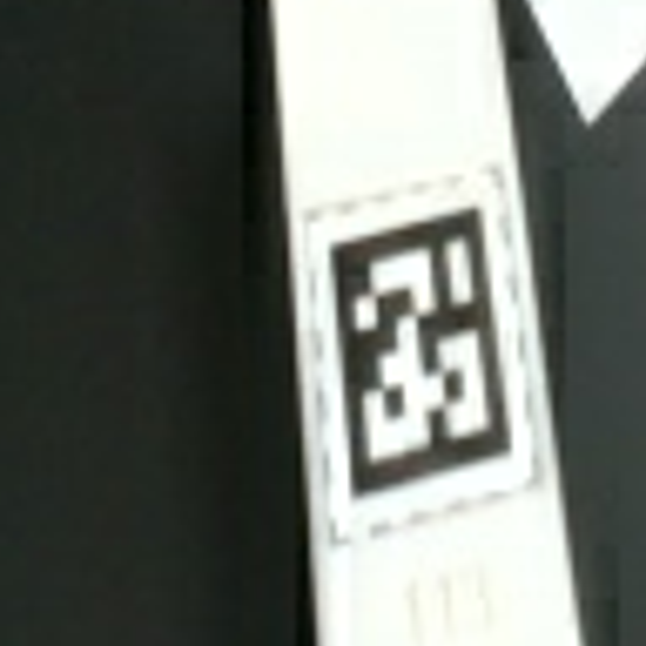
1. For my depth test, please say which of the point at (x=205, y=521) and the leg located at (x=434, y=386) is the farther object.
The point at (x=205, y=521).
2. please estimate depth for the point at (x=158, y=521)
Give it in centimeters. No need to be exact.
16 centimetres.
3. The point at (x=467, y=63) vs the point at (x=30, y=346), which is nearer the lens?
The point at (x=467, y=63).
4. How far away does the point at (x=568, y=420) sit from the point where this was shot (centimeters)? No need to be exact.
16 centimetres.
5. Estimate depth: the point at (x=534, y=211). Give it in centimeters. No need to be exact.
17 centimetres.
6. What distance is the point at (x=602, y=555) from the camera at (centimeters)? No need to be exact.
16 centimetres.
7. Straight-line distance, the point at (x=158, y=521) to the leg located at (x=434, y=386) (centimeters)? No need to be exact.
5 centimetres.
